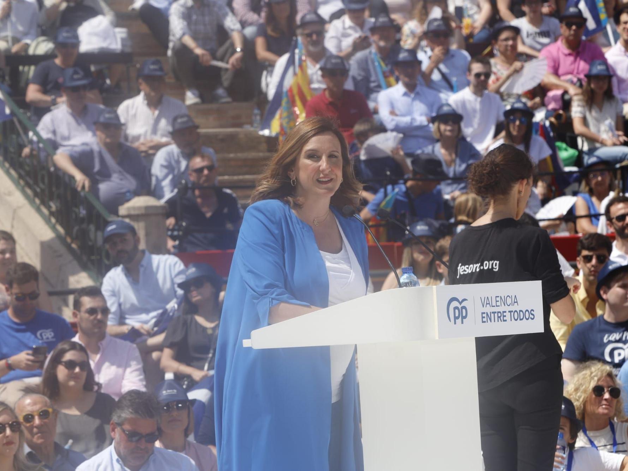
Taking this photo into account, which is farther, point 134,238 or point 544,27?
point 544,27

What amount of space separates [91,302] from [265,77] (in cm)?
929

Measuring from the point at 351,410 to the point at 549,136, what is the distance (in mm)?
13414

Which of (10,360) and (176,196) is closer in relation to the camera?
(10,360)

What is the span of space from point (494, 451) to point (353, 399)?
0.57 meters

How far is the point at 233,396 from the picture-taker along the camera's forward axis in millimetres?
7109

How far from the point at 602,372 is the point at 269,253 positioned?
5593 millimetres

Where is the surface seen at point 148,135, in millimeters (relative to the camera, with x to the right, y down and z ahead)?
(-1710, -1030, 21031)

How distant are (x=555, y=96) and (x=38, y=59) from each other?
18.9ft

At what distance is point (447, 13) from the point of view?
25516 millimetres

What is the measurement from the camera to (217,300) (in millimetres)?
15445

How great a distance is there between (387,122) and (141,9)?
270 inches

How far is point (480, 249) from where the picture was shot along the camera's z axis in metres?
7.89

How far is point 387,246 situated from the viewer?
17375mm

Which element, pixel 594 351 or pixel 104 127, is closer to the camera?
pixel 594 351

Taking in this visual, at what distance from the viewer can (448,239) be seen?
47.2 feet

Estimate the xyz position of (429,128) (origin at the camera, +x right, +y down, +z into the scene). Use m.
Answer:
(1.16, -1.06, 20.28)

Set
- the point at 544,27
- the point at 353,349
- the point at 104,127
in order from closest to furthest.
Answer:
the point at 353,349
the point at 104,127
the point at 544,27

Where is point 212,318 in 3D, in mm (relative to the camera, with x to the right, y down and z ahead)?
(-762, 621, 15273)

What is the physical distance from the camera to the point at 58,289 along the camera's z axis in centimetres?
1825

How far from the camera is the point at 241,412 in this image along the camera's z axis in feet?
23.2

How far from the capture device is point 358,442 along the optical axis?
24.6 ft

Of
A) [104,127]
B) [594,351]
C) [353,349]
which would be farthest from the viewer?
[104,127]
